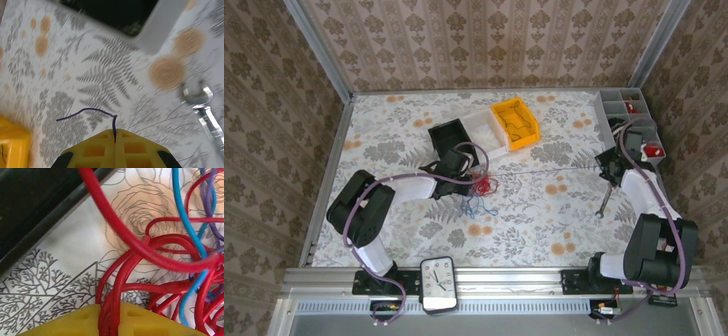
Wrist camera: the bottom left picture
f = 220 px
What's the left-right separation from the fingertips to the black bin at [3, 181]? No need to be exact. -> Left: 3 centimetres
